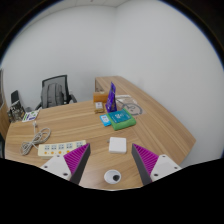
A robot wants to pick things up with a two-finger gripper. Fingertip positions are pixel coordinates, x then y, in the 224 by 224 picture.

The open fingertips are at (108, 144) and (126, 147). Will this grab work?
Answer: Yes

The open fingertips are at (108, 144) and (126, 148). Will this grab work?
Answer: Yes

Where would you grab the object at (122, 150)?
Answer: [[108, 145], [126, 146]]

